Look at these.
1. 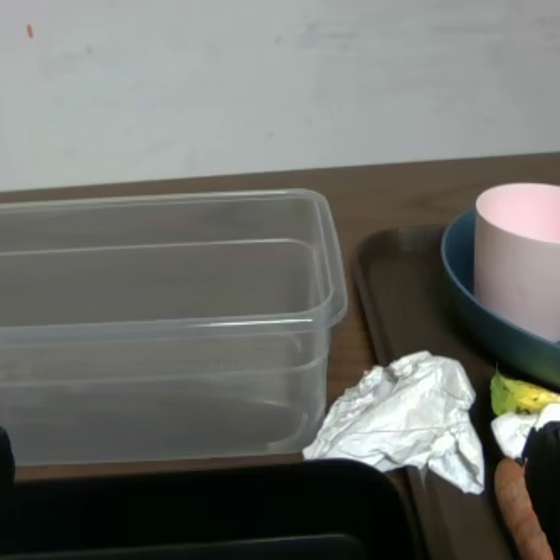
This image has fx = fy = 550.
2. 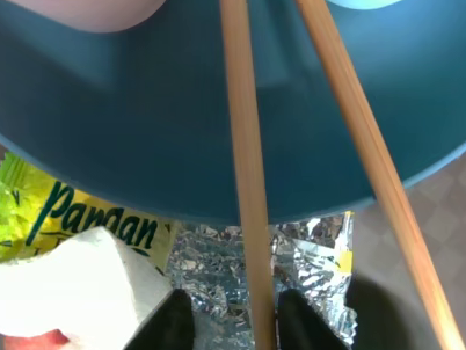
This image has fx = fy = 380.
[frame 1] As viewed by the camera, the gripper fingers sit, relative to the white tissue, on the left.
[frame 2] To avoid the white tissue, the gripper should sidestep right.
